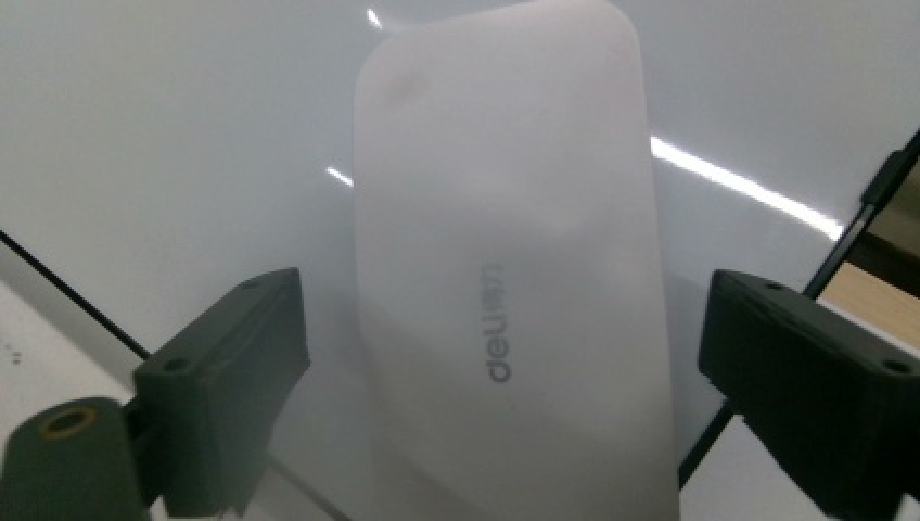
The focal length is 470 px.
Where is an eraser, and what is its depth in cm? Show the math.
Location: (510, 261)
Edges: (356, 276), (659, 257)
Apparent span = √((659 − 356)² + (276 − 257)²) = 304 px
Physical span ≈ 7.2 cm
Depth = focal length × physical span / apparent span = 470 × 7.2 / 304 = 11.1 cm
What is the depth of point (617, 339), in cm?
10.5
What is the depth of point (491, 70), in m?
0.114
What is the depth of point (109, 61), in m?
0.148
